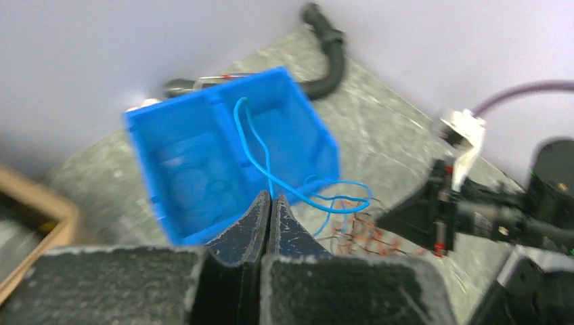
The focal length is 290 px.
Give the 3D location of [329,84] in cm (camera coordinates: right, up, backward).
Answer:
(9.9, 18.4, -67.1)

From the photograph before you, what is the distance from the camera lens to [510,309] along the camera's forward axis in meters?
0.481

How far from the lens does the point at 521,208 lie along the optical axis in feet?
0.920

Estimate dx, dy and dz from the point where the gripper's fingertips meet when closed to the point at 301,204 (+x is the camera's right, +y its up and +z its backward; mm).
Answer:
(35, -58, -409)

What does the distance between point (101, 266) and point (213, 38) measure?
2.202 ft

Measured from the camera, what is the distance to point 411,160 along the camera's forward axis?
63.2 centimetres

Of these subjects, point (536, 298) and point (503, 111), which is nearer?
point (536, 298)

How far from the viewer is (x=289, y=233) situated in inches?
3.58

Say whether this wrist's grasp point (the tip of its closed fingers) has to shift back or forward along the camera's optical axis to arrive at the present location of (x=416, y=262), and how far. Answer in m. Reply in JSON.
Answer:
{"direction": "back", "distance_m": 0.115}

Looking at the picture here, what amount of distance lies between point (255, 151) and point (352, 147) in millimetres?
210

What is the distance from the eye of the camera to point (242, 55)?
28.45 inches

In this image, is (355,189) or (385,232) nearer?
(385,232)

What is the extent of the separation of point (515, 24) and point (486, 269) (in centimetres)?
43.9

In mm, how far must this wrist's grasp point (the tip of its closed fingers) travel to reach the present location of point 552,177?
231

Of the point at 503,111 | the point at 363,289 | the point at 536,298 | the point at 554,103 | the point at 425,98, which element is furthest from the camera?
the point at 425,98

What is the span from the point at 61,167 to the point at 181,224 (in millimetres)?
260

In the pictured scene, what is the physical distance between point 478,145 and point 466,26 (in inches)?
15.74

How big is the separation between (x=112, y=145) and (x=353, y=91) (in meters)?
0.547

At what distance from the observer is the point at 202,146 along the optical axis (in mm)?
592

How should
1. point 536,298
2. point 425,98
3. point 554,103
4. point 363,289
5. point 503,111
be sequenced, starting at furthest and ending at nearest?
point 425,98
point 503,111
point 554,103
point 536,298
point 363,289

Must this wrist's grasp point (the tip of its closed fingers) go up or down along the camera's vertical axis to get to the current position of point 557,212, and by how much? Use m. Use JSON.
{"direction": "down", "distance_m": 0.023}

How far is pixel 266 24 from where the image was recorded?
2.334ft

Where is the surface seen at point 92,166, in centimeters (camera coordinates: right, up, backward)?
(-37.0, -0.4, -55.3)

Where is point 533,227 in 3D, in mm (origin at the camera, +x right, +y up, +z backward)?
(232, -60, -271)

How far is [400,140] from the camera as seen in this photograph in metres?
0.656

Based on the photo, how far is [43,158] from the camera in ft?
1.713
